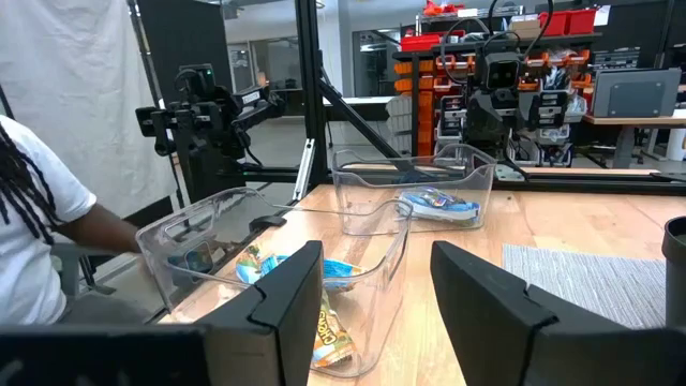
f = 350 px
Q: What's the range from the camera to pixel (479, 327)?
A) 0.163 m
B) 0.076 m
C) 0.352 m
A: B) 0.076 m
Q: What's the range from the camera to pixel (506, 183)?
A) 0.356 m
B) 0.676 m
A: B) 0.676 m
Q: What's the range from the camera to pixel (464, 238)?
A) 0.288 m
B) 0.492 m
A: B) 0.492 m
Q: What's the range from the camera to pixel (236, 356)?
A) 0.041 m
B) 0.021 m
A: A) 0.041 m
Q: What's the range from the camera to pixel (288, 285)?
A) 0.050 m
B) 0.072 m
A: B) 0.072 m
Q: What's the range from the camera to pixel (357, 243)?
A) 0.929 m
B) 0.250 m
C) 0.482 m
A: C) 0.482 m
